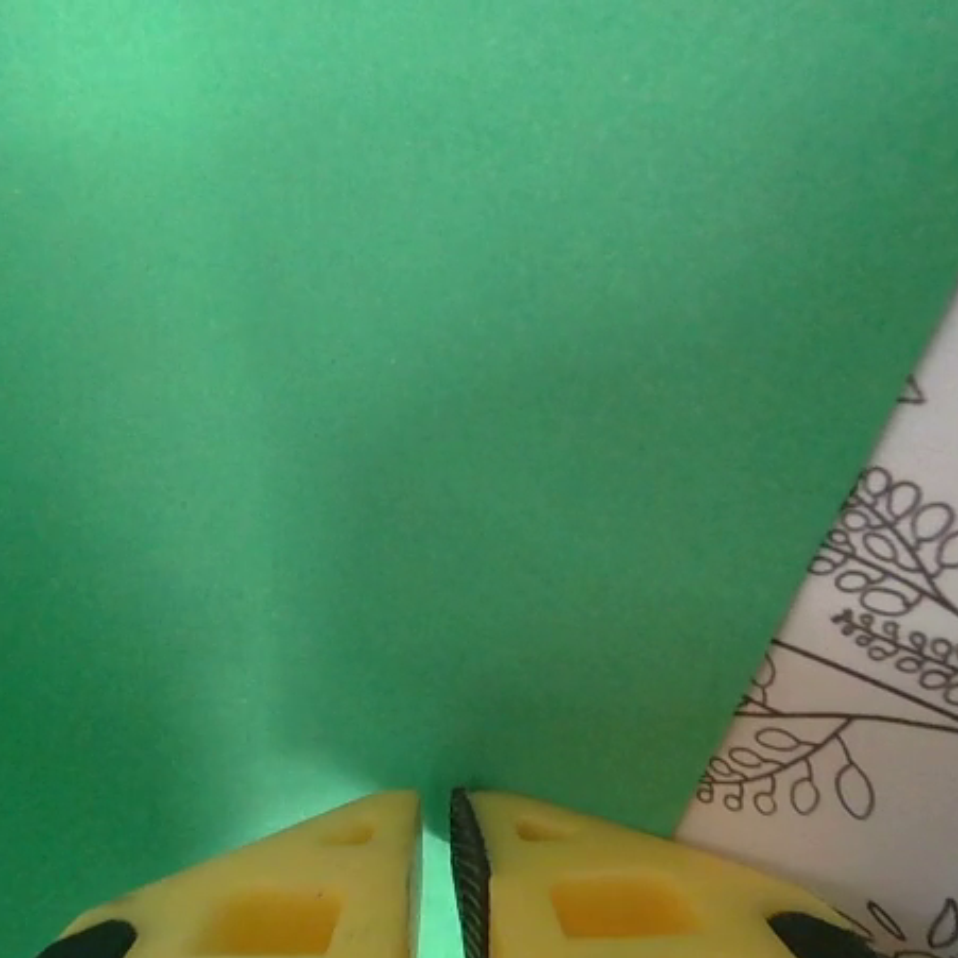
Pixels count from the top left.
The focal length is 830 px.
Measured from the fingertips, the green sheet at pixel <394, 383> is 5cm away.
